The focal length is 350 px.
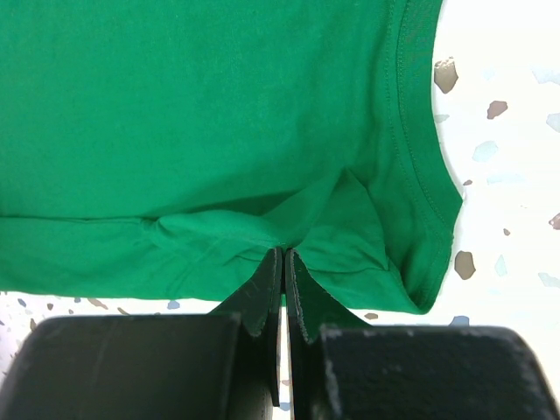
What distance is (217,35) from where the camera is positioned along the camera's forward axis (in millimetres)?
232

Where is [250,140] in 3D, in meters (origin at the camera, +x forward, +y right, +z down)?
(0.248, -0.026, -0.054)

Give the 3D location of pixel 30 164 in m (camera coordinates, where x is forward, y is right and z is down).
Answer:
(0.349, -0.264, -0.053)

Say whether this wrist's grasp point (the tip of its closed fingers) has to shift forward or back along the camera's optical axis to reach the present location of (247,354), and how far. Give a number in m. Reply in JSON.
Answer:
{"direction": "back", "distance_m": 0.104}

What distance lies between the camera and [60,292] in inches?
15.93

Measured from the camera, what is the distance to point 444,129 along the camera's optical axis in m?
0.201

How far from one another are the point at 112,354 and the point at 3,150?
1.449ft

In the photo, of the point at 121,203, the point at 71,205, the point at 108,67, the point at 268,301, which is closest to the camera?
the point at 268,301

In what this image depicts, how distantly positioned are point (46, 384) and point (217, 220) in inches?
9.73

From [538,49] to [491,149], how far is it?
0.053m

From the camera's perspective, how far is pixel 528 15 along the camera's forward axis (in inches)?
6.69

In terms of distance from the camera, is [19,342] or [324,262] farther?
[19,342]

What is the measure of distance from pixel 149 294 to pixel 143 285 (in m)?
0.011

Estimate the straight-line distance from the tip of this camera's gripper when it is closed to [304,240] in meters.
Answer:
0.102

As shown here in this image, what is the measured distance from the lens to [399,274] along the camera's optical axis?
0.773 feet

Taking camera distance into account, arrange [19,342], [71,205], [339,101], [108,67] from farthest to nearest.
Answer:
[19,342], [71,205], [108,67], [339,101]

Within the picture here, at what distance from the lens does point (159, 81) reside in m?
0.261

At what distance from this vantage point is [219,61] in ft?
0.779

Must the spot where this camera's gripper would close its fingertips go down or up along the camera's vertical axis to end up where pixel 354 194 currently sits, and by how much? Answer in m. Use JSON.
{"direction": "up", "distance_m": 0.032}

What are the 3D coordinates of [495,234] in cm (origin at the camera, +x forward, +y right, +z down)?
(20.9, 12.8, 1.2)

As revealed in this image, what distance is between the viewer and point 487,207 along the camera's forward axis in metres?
0.206

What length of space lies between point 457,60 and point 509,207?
0.090 metres

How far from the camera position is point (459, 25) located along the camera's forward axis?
0.596 ft

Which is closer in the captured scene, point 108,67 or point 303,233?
point 303,233

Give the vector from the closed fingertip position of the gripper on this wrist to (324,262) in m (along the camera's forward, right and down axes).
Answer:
(0.100, 0.028, 0.016)

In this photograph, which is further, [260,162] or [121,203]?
[121,203]
